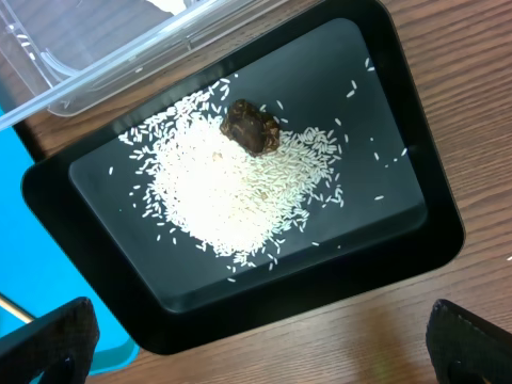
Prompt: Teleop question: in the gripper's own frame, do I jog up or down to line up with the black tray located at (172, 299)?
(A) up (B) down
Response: B

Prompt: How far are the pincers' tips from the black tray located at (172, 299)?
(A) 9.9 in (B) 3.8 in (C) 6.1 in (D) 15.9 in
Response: A

